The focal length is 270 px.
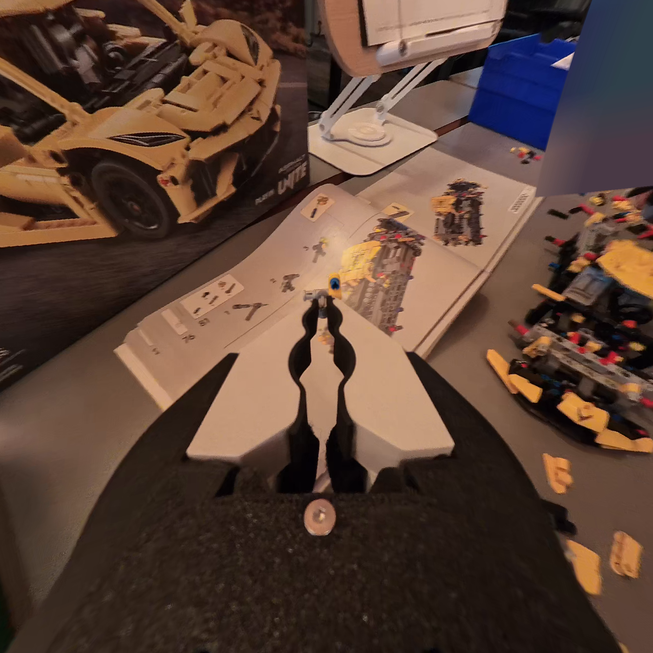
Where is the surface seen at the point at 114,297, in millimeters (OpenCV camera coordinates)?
(-175, -24, 226)

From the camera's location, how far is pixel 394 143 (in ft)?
1.494

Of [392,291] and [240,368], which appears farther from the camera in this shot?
[392,291]

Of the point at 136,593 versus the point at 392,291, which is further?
the point at 392,291

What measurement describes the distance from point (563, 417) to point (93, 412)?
34.4cm

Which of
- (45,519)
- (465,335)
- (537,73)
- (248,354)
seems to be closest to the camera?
(248,354)

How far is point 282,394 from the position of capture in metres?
0.079

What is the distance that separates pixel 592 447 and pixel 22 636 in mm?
294

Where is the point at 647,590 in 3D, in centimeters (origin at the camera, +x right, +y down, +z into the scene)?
(18.6, 15.3, 15.9)

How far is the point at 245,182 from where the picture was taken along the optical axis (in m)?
0.279

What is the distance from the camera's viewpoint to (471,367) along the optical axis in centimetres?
23.3

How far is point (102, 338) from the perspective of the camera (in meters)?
0.225

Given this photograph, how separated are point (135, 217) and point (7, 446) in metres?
0.176

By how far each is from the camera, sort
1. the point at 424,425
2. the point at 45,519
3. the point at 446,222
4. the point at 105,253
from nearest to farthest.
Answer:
the point at 424,425
the point at 45,519
the point at 105,253
the point at 446,222

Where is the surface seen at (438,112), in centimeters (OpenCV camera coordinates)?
(22.6, -43.0, 55.1)

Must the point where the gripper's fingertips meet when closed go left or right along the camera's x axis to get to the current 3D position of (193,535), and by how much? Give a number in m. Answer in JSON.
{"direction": "left", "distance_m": 0.023}

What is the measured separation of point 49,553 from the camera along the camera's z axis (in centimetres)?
15.0

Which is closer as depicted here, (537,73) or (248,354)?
(248,354)

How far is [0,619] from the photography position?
0.433 feet

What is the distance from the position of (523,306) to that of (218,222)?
0.318 metres

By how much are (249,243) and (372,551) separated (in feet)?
0.984

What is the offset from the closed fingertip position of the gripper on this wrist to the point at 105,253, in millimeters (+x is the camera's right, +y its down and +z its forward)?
(-166, -40, 53)

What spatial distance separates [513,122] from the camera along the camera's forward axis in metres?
0.488

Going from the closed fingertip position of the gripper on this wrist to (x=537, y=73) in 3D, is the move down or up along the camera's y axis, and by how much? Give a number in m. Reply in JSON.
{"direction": "up", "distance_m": 0.382}

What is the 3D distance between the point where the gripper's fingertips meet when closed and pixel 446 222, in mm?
267

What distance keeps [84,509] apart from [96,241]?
174 millimetres

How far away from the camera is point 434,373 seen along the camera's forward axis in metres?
0.087
